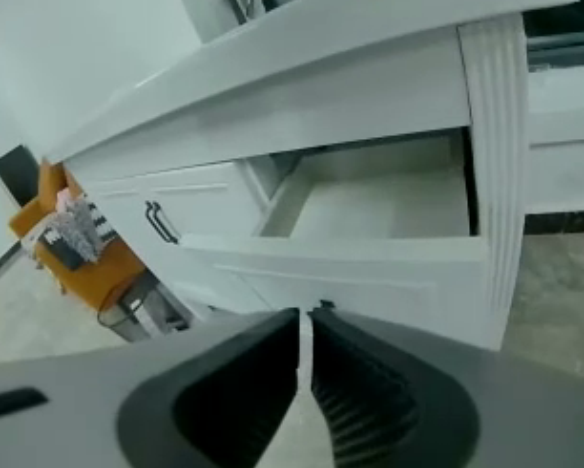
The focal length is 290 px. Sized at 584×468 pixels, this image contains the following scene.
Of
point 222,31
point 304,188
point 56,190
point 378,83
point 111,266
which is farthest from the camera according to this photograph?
point 56,190

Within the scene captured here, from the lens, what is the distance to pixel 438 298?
20.8 centimetres

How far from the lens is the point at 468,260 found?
0.164 metres

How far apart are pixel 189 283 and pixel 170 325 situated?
374 millimetres

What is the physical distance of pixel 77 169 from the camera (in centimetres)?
65.6

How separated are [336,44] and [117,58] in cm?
120.7

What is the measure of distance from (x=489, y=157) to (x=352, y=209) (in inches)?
7.98

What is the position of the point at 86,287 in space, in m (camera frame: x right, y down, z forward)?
(-0.808, 0.241, 1.039)

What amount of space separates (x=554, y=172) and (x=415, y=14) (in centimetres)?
80.4

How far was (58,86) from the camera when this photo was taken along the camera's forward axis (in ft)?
4.305

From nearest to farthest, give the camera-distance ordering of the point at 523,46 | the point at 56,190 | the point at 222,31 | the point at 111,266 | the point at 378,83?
the point at 523,46
the point at 378,83
the point at 222,31
the point at 111,266
the point at 56,190

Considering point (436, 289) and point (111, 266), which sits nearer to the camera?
point (436, 289)

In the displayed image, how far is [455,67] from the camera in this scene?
0.604 ft

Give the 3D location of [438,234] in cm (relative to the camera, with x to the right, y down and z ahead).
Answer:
(16.7, 0.5, 31.2)

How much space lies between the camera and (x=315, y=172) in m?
0.460

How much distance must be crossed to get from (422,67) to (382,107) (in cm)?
5.3

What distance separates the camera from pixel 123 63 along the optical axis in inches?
37.33

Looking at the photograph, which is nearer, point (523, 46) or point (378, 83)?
point (523, 46)

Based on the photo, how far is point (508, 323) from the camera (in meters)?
0.657

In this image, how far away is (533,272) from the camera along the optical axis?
701 mm

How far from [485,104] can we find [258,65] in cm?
19.8

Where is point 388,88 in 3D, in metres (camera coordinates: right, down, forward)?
(0.085, -0.124, 0.221)

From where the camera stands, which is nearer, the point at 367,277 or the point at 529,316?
the point at 367,277
